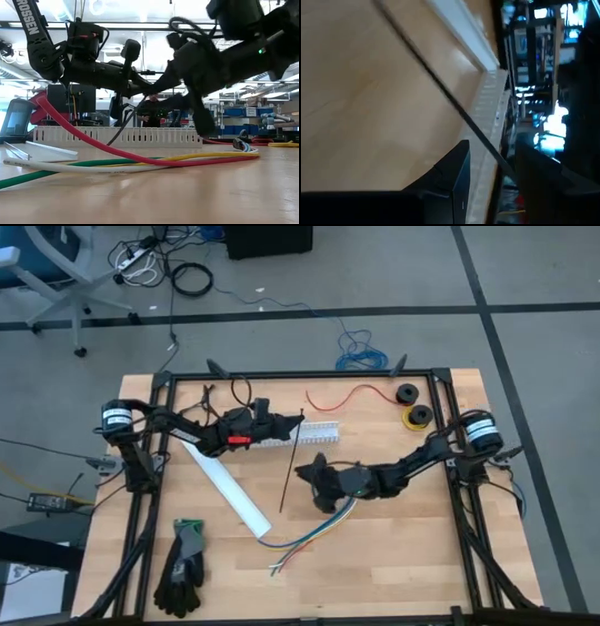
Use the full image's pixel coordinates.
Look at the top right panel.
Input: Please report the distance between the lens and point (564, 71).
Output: 8.8 inches
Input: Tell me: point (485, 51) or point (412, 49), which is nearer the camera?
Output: Point (412, 49)
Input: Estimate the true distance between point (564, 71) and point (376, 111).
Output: 8.1 inches
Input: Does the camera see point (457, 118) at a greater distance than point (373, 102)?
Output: Yes
